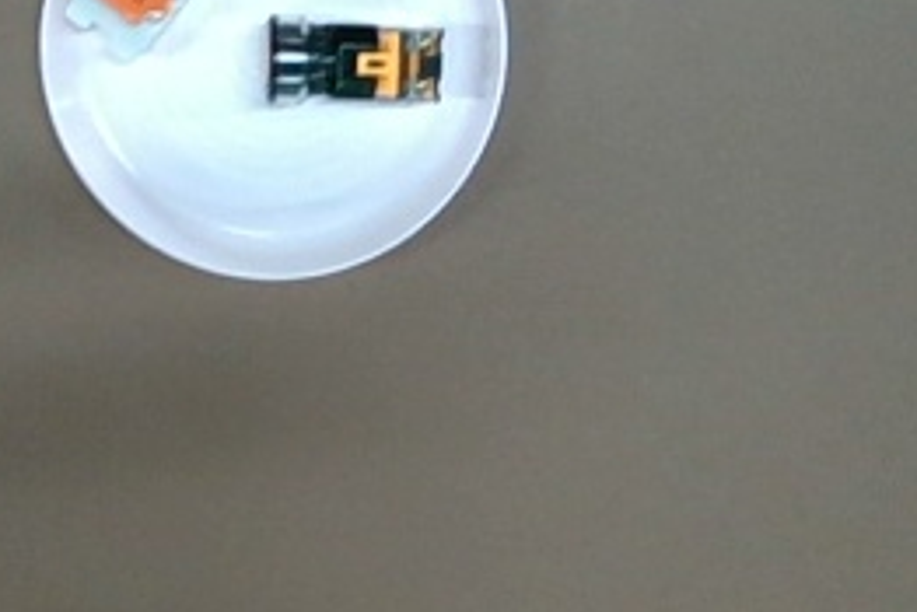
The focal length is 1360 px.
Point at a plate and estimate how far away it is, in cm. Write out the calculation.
Pixel: (243, 187)
Opposite edges: (40, 45), (505, 45)
Size in pixels = 505 − 40 = 465 px
Real size ≈ 18.5 cm
Depth = focal length × real size ÷ size in pixels = 1360 × 18.5 ÷ 465 = 54.1 cm
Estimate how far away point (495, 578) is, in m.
0.578
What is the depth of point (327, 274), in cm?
56.5
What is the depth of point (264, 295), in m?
0.567
